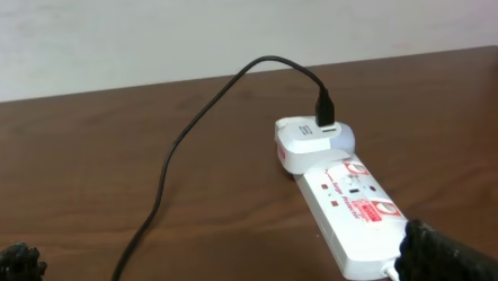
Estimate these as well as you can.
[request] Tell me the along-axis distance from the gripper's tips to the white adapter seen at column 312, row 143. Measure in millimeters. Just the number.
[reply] 228
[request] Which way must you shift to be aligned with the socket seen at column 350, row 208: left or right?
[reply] right
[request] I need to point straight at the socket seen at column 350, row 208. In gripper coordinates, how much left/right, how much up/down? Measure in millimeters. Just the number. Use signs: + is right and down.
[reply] (117, 107)
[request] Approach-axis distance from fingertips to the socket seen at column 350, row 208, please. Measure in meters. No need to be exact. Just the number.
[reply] 0.17
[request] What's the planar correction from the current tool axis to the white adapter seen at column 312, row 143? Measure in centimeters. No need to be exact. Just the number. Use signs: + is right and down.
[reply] (10, 8)
